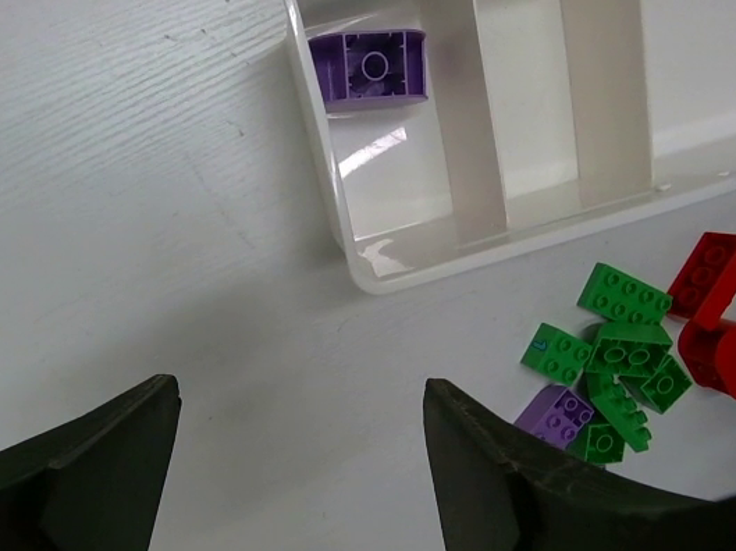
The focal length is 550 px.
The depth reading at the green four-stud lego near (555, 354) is 358 millimeters.
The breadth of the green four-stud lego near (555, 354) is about 37 millimeters.
